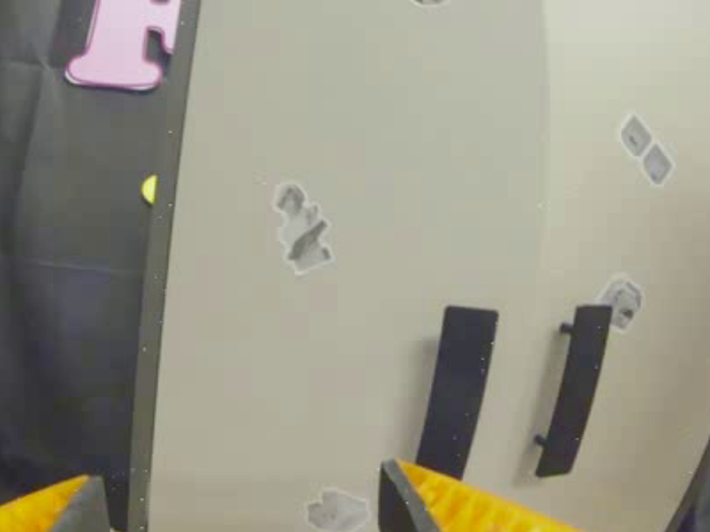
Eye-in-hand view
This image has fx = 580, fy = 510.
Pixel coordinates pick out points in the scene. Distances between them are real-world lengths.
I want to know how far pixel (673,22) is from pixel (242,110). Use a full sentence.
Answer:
Taking depth into account, pixel (673,22) and pixel (242,110) are 412 millimetres apart.
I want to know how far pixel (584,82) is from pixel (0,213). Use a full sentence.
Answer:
In the real scene, pixel (584,82) and pixel (0,213) are separated by 905 millimetres, point to point.
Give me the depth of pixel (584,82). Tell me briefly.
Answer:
The z-distance from the camera to pixel (584,82) is 418 millimetres.
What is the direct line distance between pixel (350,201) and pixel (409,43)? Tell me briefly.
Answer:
Straight-line distance, pixel (350,201) to pixel (409,43): 134 millimetres.
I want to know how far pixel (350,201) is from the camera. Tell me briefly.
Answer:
Pixel (350,201) appears at a camera distance of 384 millimetres.
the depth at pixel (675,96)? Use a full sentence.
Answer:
In this image, the depth of pixel (675,96) is roughly 429 millimetres.
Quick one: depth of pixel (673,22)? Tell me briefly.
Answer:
The camera's distance to pixel (673,22) comes out to 428 millimetres.
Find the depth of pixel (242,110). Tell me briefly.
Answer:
The photo places pixel (242,110) at a depth of 392 millimetres.
